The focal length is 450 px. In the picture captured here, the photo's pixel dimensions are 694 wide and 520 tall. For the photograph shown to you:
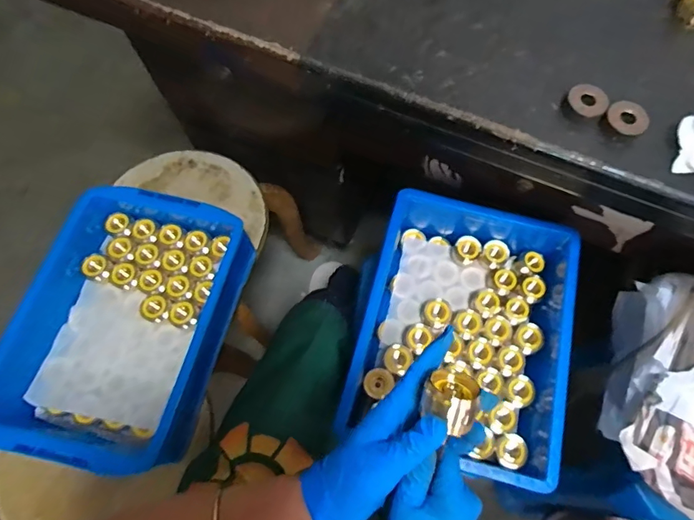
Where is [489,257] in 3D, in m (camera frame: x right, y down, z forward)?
(0.216, -0.004, 0.654)

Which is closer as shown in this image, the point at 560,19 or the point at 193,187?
the point at 560,19

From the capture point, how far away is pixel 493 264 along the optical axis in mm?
666

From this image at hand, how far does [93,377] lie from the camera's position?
640 millimetres

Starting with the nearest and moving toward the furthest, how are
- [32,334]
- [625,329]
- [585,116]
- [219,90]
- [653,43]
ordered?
[585,116] → [653,43] → [625,329] → [32,334] → [219,90]

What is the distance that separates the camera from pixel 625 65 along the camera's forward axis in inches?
17.98

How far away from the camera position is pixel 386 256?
0.588 m

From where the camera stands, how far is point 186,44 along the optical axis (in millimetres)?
701

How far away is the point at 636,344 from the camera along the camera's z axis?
1.777 feet

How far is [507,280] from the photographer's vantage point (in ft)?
2.075

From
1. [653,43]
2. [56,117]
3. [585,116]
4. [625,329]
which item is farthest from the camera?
[56,117]

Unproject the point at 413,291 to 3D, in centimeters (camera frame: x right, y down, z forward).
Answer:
(10.1, 4.8, 66.1)

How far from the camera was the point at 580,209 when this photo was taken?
0.595 meters

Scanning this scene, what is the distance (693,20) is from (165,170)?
2.588ft

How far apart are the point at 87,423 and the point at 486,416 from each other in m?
0.526

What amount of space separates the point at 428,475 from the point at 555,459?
0.815 feet

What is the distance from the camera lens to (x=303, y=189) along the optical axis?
0.960 metres

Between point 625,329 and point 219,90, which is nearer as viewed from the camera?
point 625,329

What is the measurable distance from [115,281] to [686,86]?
0.755m

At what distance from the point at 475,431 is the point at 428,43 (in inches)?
15.43

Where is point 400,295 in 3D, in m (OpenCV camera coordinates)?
(0.082, 0.053, 0.661)

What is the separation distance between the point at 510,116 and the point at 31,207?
144.5 cm

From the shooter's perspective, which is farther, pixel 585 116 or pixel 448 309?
pixel 448 309
